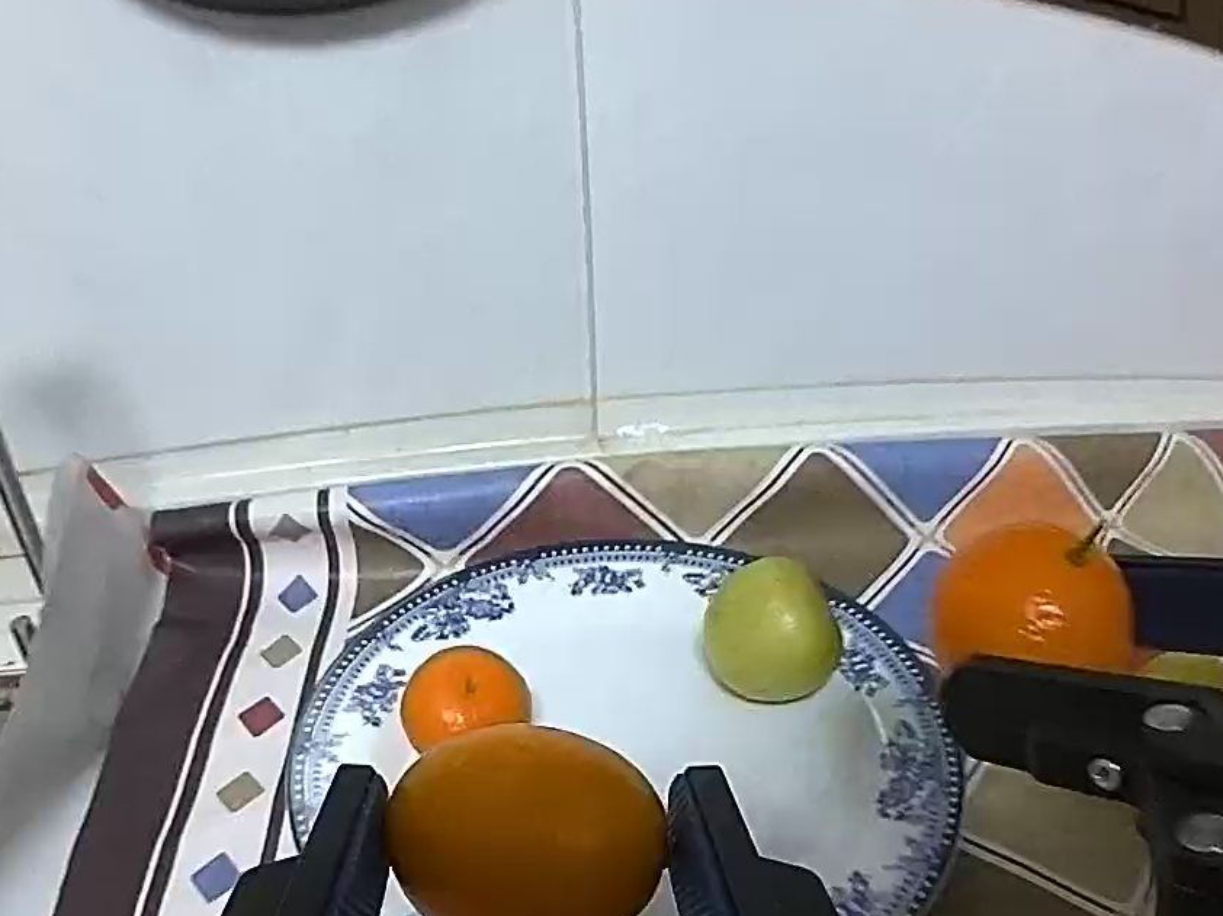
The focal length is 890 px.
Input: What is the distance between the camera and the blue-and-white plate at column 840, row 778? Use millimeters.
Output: It's 270 mm away.
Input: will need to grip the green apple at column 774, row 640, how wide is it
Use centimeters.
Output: 4.5 cm wide.
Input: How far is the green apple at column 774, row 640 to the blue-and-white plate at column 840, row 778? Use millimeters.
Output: About 50 mm, straight-line.
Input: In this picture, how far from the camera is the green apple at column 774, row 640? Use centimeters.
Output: 28.4 cm or so.
